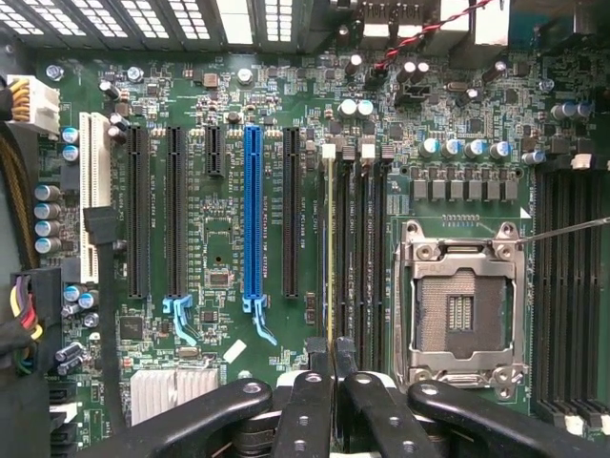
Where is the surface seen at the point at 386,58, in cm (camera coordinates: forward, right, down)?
(18.3, 4.0, -8.6)

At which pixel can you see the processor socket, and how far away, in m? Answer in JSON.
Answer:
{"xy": [462, 309], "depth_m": 0.211}

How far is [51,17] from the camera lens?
0.170 meters

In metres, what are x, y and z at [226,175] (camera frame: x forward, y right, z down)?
(0.204, -0.042, -0.032)

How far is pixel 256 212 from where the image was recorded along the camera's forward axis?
0.197m

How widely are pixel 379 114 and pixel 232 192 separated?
92mm

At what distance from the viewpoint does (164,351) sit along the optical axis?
0.204 metres

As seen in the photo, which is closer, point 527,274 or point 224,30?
point 224,30

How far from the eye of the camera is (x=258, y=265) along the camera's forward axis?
19.9 cm

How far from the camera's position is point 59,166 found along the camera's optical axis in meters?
0.198

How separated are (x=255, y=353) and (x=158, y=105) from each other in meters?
0.145

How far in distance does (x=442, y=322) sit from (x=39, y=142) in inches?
9.44

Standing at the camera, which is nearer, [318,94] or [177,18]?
[177,18]

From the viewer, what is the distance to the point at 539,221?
8.32 inches

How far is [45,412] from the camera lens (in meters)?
0.176

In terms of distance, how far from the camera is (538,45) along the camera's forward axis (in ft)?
0.692

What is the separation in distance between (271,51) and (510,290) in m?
0.189
